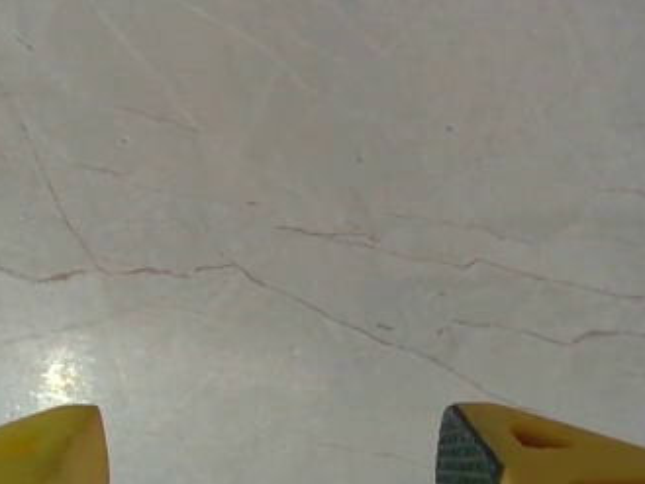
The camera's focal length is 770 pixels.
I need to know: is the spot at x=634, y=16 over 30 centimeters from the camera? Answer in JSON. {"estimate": false}
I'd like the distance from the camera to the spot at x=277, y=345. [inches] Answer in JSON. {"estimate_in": 8.2}
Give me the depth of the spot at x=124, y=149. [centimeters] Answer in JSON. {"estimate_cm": 18.9}
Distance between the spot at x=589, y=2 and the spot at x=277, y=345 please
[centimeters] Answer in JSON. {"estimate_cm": 11.5}
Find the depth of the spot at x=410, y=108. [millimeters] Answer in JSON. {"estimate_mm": 187}
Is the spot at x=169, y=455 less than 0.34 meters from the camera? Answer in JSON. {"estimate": true}
